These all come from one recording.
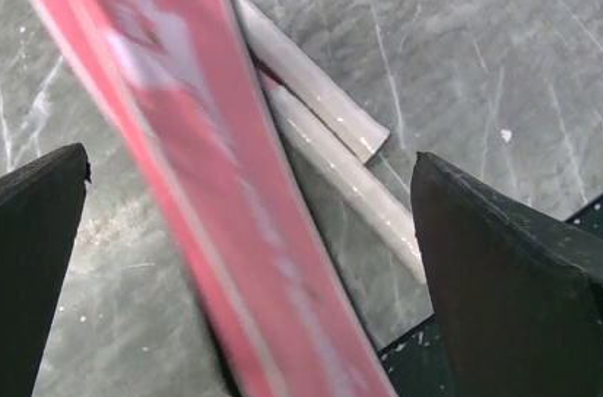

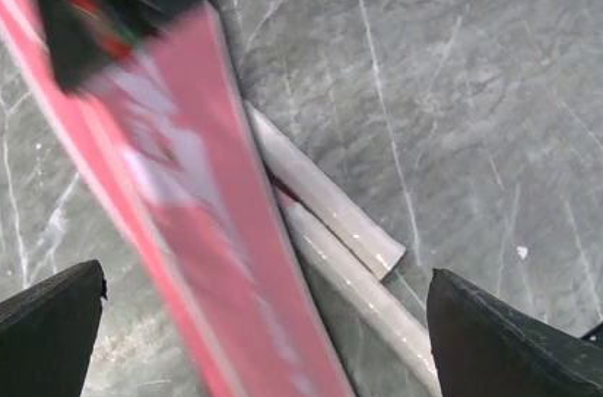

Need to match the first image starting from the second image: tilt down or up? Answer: Down.
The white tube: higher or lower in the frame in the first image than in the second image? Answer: Higher.
